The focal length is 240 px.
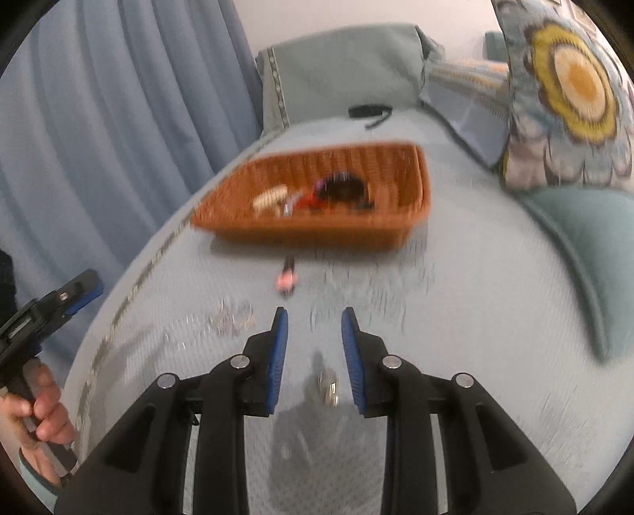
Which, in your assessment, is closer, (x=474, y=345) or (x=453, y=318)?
(x=474, y=345)

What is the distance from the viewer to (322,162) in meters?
0.363

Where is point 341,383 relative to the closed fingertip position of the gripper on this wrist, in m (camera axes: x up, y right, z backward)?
(-0.059, 0.018, -0.037)

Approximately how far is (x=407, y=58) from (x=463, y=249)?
1.030 meters

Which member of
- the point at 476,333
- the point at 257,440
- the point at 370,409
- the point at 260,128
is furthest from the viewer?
the point at 260,128

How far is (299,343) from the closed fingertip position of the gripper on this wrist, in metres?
0.083

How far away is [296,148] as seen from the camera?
2.130 ft

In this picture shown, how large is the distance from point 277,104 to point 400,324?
1.153 m

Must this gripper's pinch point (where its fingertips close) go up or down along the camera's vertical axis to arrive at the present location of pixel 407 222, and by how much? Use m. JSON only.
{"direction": "up", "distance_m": 0.065}

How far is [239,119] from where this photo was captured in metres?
0.968

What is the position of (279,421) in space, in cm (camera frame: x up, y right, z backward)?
(-12.4, -2.8, -15.3)

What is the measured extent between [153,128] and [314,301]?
2.340 ft

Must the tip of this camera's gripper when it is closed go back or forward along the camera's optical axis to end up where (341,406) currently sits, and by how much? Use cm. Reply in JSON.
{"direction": "forward", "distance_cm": 2.4}

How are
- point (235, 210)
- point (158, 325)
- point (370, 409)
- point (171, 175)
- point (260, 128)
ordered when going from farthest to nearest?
point (260, 128), point (171, 175), point (235, 210), point (158, 325), point (370, 409)

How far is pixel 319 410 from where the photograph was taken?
0.505 ft

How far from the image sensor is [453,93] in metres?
0.508

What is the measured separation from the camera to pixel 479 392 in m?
0.059

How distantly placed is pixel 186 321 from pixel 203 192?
1.499 ft

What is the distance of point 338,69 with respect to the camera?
852 millimetres

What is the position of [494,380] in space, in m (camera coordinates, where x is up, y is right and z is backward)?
(-0.094, 0.137, -0.131)

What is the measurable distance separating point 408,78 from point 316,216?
1.017 meters

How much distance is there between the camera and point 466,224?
0.854 ft

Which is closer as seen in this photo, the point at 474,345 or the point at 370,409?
the point at 370,409

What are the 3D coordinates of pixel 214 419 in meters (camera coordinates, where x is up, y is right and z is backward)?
(-0.044, -0.027, -0.051)

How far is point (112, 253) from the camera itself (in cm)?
46.5

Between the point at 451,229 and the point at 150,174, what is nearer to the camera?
the point at 451,229

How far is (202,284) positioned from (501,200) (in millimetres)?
450
